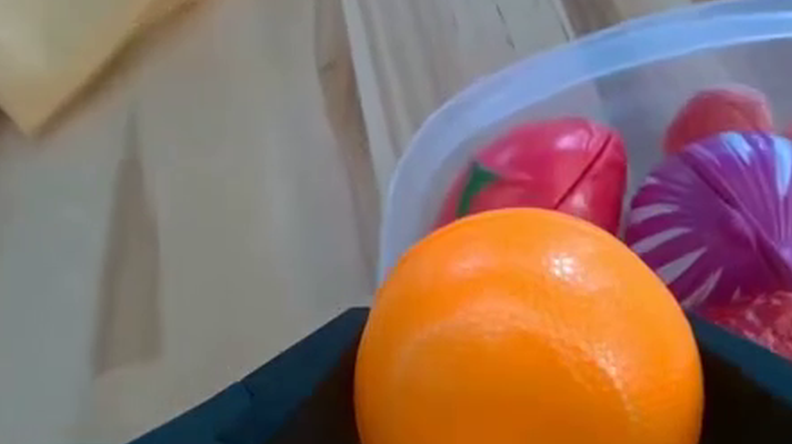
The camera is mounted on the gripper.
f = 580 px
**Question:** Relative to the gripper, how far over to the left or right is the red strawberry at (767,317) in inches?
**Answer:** right: 2.3 inches

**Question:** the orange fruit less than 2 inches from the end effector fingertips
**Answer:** yes

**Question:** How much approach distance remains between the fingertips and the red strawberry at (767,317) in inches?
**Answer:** 0.7 inches

